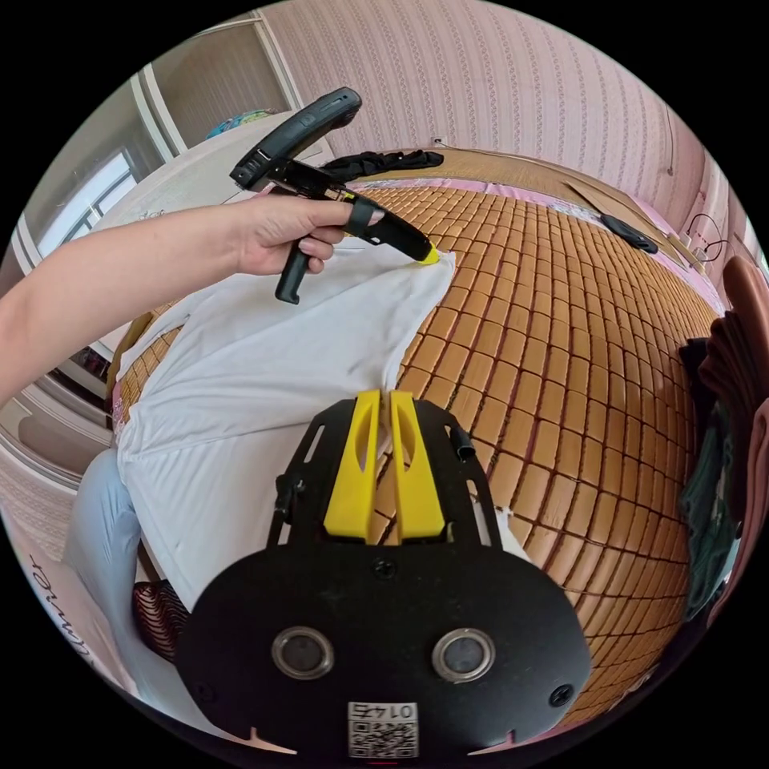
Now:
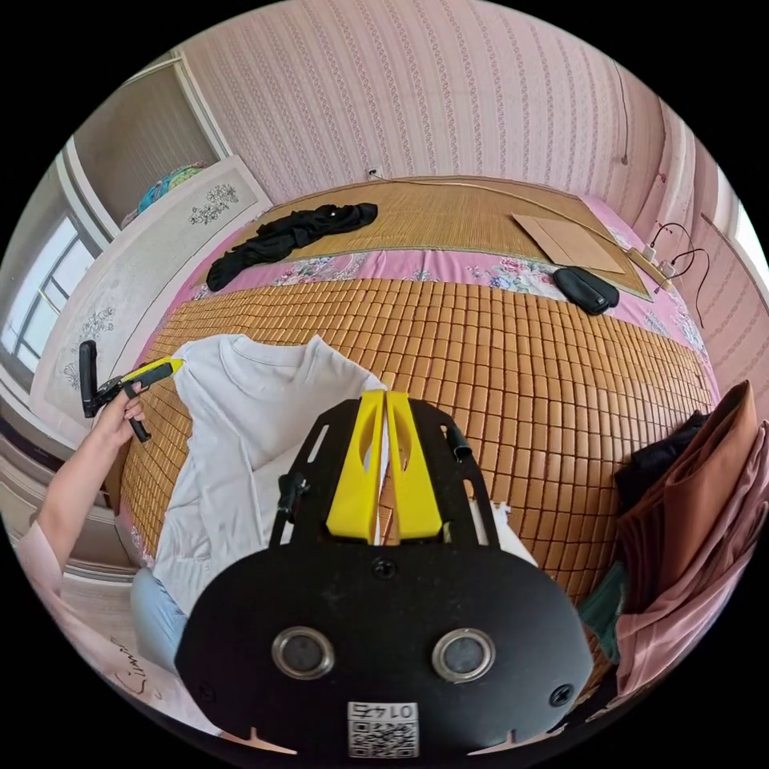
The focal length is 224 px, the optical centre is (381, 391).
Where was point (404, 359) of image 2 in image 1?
[469, 224]
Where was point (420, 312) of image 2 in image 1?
[484, 206]
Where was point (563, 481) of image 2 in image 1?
[636, 336]
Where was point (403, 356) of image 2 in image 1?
[468, 224]
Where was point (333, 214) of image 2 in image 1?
[401, 157]
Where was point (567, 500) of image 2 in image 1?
[645, 355]
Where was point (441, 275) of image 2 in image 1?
[503, 194]
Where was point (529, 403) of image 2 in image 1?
[590, 270]
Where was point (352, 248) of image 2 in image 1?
[418, 176]
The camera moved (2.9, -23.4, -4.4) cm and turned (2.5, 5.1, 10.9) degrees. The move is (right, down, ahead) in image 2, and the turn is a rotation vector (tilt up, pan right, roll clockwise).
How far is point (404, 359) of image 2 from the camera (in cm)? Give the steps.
Same point in image 1: (469, 224)
Lens distortion: too large to triangulate
Depth ~ 36.4 cm
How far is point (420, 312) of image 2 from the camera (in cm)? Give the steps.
Same point in image 1: (484, 206)
Lens distortion: too large to triangulate
Depth ~ 40.4 cm
